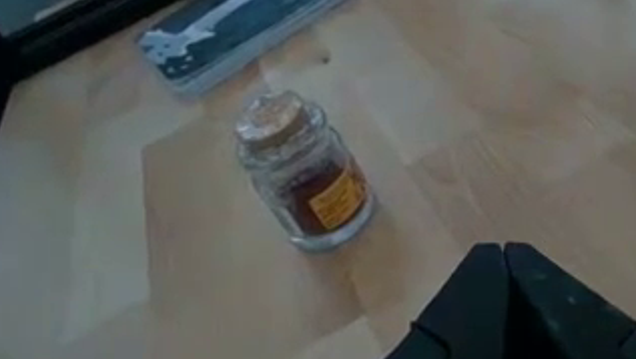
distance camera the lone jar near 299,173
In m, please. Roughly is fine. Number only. 0.26
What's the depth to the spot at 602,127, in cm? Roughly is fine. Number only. 26
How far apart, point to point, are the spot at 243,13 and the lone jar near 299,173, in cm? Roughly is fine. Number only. 27
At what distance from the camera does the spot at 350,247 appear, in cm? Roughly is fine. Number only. 28
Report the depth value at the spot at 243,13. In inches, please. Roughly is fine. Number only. 19
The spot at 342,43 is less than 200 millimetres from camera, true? no
